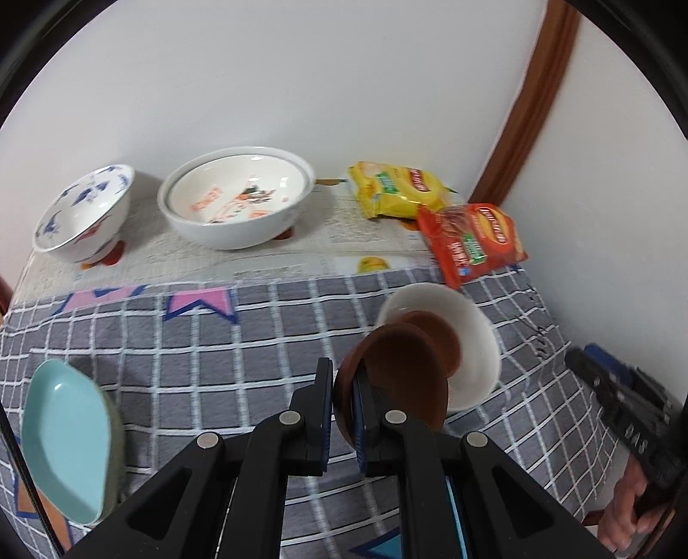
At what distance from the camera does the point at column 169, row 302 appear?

The depth is 231mm.

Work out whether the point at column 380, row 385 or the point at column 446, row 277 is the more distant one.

Probably the point at column 446, row 277.

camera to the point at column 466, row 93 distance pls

I'd estimate 339mm.

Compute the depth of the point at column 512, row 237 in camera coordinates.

Maybe 335mm.

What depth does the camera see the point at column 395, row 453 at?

That's 67mm.

